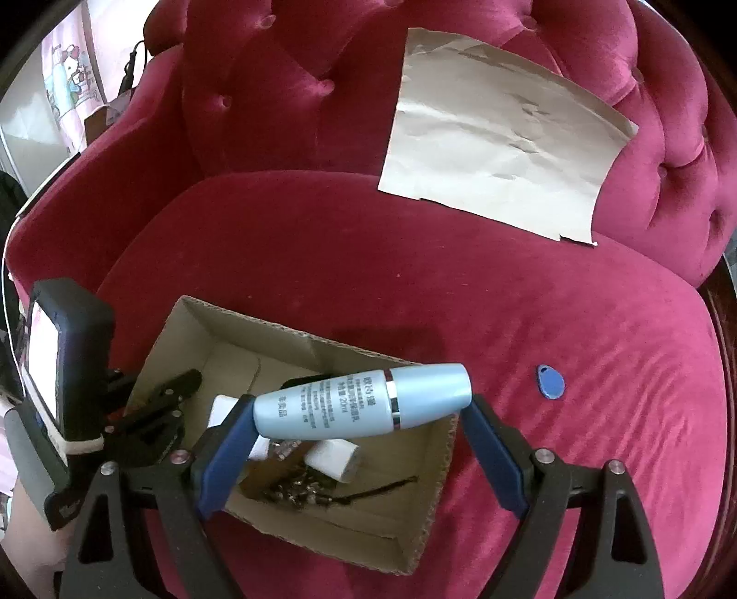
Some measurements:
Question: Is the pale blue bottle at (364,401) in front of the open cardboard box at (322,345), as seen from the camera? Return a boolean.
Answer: True

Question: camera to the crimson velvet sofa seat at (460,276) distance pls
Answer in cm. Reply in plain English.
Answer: 26.8 cm.

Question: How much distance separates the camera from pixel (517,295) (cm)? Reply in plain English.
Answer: Looks like 25.4 cm.

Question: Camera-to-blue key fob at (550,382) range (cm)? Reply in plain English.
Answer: It's 20.5 cm away.

